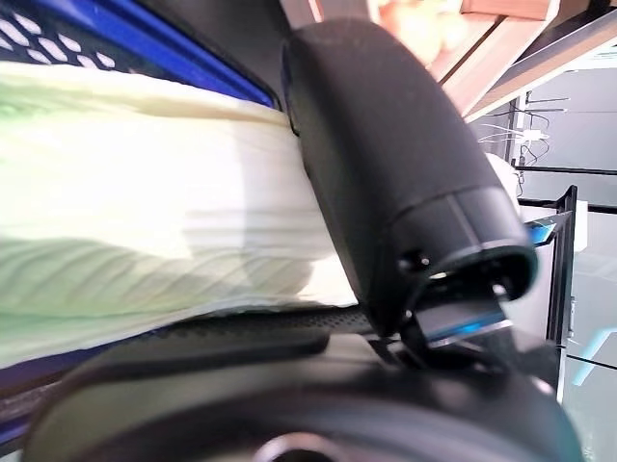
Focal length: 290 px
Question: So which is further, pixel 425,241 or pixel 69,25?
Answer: pixel 69,25

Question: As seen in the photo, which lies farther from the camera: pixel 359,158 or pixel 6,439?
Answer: pixel 6,439

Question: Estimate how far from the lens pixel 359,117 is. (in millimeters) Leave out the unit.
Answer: 61

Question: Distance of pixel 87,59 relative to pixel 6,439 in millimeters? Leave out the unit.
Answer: 285

